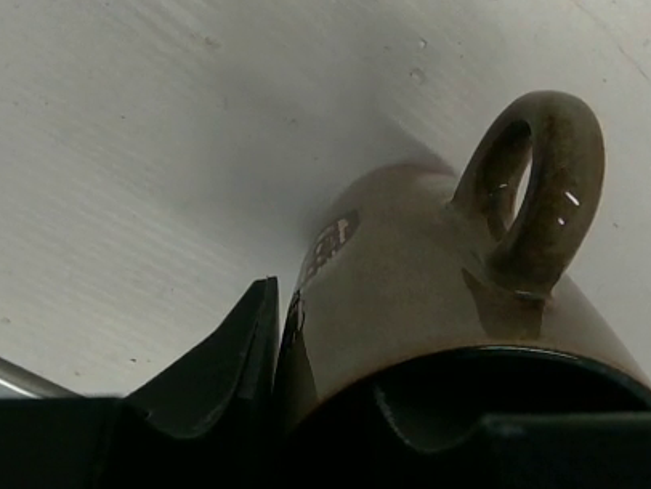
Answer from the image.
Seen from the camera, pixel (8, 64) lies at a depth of 14 centimeters.
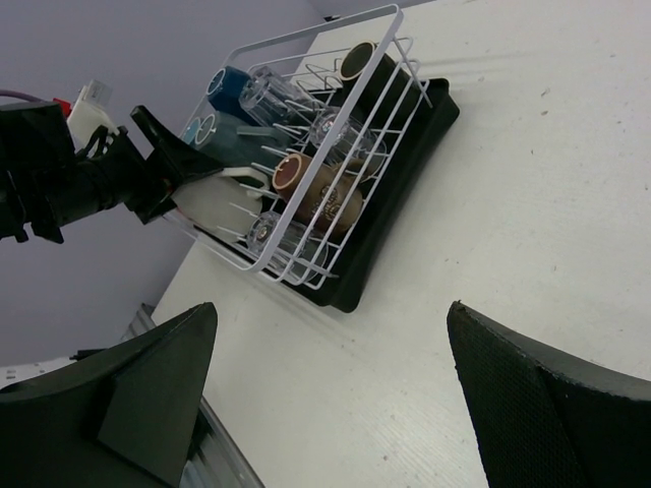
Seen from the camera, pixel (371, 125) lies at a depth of 44 centimeters.
